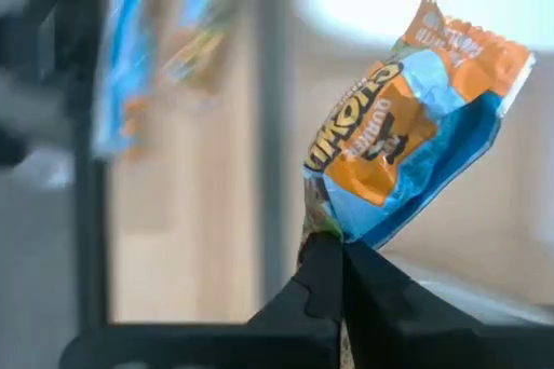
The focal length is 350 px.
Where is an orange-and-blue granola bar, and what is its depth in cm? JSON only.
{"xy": [407, 140], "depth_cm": 9.2}
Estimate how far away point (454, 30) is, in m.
0.09
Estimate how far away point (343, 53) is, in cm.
27.0
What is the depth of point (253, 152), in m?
0.28
